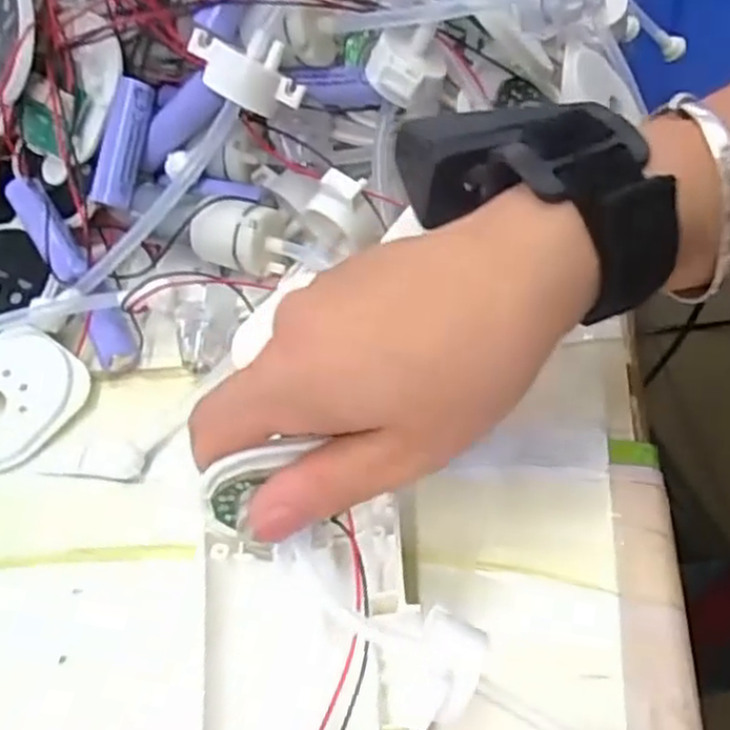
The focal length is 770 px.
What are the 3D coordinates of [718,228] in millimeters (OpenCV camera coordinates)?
(100, -38, 209)

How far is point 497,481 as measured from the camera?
0.27m

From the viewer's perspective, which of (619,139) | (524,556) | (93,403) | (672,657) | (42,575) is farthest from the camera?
(93,403)

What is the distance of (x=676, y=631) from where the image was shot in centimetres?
23.6

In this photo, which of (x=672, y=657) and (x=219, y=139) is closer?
(x=672, y=657)

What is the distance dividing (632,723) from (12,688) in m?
0.20

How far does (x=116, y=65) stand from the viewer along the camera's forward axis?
1.083 ft

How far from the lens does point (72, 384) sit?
0.32 metres

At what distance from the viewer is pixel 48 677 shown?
10.42 inches

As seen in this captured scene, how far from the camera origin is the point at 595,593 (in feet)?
0.80

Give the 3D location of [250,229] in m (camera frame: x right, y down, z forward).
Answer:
(-0.042, -0.051, 0.310)

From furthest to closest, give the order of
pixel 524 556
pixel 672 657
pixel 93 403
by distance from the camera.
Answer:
pixel 93 403 → pixel 524 556 → pixel 672 657

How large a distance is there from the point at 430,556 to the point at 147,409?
0.416 ft

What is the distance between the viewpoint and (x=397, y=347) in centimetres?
18.9

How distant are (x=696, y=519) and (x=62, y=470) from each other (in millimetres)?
402

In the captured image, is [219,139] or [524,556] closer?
[524,556]

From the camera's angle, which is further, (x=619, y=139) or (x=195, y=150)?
(x=195, y=150)

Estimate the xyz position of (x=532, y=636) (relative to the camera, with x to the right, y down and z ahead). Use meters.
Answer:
(0.054, 0.088, 0.240)

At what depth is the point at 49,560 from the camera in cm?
28.5

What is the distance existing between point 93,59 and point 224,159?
2.36 inches

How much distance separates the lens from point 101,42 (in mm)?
330

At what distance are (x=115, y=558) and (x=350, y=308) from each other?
13.7cm

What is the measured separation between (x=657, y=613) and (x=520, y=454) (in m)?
0.07
